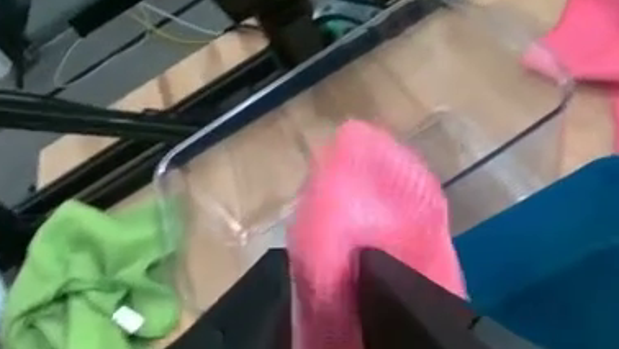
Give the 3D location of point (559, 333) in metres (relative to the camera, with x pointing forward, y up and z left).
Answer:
(0.302, -0.089, -0.139)

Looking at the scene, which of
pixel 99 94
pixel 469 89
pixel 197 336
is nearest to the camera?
pixel 197 336

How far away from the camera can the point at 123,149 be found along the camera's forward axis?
564 millimetres

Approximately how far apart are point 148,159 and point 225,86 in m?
0.11

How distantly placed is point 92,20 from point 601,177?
770mm

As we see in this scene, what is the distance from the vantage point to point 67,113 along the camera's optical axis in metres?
0.47

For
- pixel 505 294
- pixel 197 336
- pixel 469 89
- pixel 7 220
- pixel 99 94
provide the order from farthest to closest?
pixel 99 94, pixel 7 220, pixel 469 89, pixel 505 294, pixel 197 336

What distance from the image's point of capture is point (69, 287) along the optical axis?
43.2cm

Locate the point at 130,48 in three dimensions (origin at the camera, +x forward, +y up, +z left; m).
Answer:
(2.870, 0.692, 0.985)

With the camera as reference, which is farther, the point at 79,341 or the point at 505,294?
the point at 79,341

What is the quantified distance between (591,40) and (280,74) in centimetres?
28.7

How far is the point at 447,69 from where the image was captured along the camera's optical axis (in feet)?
1.50

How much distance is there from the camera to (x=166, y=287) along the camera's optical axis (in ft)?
1.41

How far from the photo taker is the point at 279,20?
47.1cm

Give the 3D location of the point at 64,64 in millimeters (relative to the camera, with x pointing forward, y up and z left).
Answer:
(3130, 663, 1480)

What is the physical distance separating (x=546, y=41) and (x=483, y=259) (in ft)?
0.71

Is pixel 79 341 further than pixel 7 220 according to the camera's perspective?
No

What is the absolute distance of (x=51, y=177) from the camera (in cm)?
61.8

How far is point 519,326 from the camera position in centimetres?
31.2

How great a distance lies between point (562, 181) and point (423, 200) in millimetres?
195

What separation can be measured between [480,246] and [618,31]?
0.20 m

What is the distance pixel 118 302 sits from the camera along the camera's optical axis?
16.53 inches
